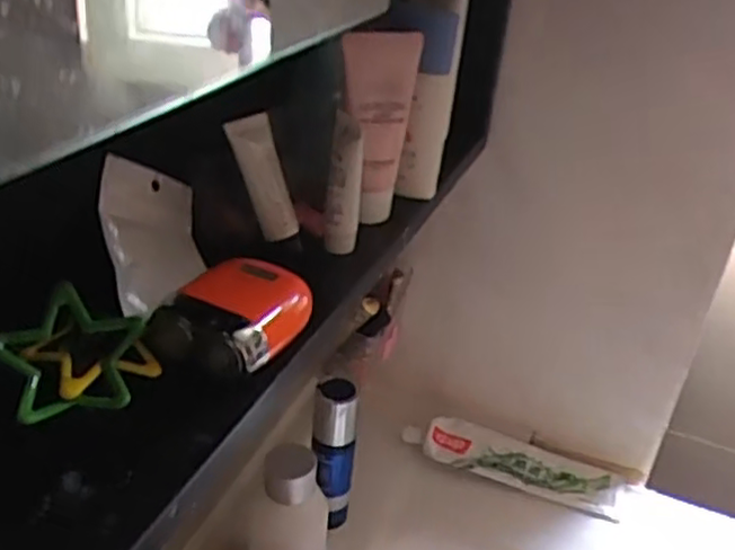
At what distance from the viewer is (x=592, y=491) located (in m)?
0.684

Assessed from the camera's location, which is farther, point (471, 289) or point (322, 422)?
point (471, 289)

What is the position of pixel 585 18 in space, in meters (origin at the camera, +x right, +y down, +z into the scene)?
(0.159, -0.187, 0.555)

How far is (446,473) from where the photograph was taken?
27.12 inches

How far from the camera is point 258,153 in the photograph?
1.230ft

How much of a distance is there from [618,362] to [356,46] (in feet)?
1.414

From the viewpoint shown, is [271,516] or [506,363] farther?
[506,363]

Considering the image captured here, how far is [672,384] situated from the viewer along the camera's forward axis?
67.0 cm

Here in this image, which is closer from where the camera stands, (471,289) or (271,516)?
(271,516)

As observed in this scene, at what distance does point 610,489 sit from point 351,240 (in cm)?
42.1

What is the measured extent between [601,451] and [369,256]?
412mm

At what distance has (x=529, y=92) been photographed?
0.605 metres

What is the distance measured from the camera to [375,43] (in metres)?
0.393

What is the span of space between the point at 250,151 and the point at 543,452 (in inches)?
18.31

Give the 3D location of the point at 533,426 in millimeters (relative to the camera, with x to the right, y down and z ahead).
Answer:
(160, 145, 731)

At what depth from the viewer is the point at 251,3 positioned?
67.6 centimetres

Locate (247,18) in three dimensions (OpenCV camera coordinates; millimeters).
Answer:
(-109, -232, 689)

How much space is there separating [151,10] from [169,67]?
0.290 m

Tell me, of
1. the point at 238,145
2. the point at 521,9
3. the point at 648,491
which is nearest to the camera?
the point at 238,145

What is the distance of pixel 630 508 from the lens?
2.215 ft

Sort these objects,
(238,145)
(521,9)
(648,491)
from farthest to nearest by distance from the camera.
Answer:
(648,491)
(521,9)
(238,145)

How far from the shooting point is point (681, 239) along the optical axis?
640 mm

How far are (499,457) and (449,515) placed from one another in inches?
3.21
